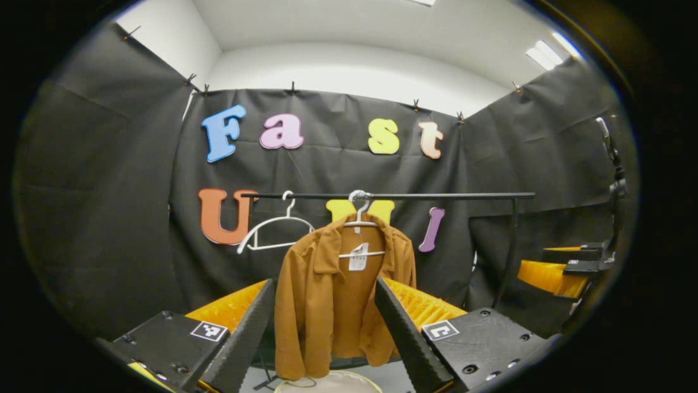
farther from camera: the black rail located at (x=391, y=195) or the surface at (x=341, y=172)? the surface at (x=341, y=172)
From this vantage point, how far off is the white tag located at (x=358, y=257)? 50.6 centimeters
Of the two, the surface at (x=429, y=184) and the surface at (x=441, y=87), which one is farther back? the surface at (x=441, y=87)
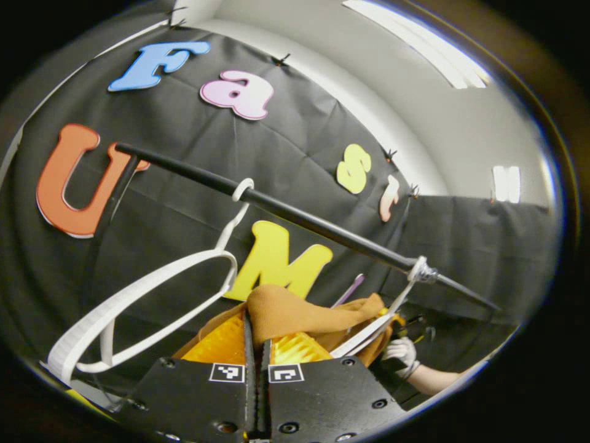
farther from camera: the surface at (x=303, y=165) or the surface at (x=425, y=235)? the surface at (x=425, y=235)
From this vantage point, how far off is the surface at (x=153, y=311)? 35.4 centimeters
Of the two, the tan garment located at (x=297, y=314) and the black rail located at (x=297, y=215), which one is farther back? the black rail
